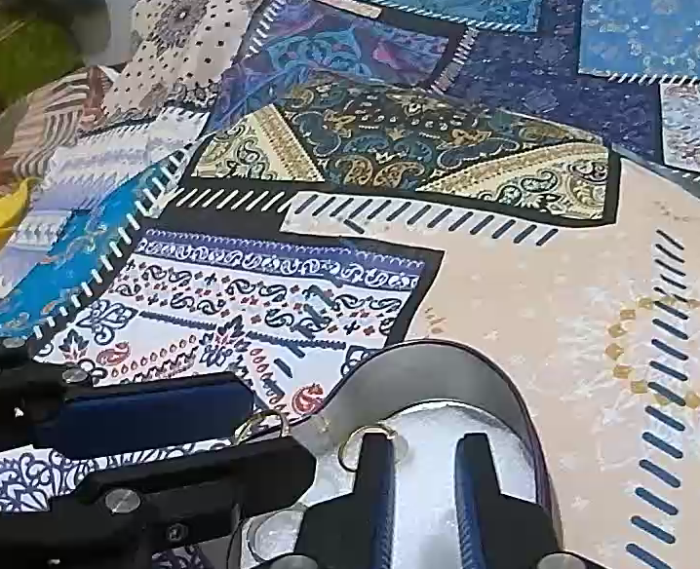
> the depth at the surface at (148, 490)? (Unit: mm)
Maybe 112 mm.
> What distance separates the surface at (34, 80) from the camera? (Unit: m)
About 1.502 m from the camera.
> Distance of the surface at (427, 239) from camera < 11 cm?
nope
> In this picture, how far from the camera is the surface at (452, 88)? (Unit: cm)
Estimated at 53.3 cm.
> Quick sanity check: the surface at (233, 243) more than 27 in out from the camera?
nope
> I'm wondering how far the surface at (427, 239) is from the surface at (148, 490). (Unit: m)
0.190 m
